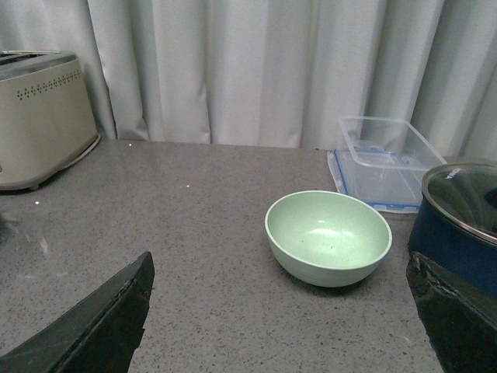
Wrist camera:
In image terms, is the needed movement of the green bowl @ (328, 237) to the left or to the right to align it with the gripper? left
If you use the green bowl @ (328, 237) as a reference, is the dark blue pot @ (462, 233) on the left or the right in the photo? right
